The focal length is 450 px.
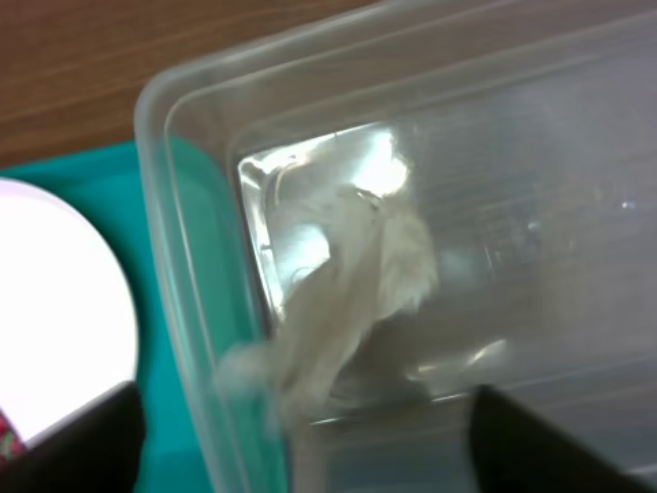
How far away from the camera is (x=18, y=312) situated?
25.9 centimetres

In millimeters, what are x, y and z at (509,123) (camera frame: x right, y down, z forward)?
(101, -68, 252)

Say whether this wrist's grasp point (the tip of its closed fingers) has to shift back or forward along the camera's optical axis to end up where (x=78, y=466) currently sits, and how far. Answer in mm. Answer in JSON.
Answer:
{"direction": "back", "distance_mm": 30}

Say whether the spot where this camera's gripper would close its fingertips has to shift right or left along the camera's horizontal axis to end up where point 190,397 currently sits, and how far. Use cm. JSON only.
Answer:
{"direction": "left", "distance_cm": 4.4}

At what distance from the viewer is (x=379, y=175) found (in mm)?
254

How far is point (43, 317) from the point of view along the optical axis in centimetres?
25.8

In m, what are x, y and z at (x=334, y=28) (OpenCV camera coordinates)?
(0.002, -0.078, 0.157)

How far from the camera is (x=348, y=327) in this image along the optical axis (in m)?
0.252

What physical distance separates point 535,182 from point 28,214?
0.966 ft

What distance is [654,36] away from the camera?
245mm

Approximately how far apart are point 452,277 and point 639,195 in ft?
0.360

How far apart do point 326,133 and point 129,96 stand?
0.413 ft

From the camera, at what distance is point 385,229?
0.831ft

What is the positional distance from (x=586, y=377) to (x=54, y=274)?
310 millimetres

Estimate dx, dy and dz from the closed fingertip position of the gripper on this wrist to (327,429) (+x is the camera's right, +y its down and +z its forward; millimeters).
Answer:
(4, 69, 158)

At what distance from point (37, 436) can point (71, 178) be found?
0.156 meters

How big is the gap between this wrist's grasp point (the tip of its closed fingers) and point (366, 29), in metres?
0.132

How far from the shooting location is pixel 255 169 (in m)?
0.253

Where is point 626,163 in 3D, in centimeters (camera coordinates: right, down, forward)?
(16.2, -4.5, 24.9)

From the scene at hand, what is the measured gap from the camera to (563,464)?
0.207 feet

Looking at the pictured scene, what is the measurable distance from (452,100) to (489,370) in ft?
0.498

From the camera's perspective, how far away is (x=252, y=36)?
26.4 centimetres
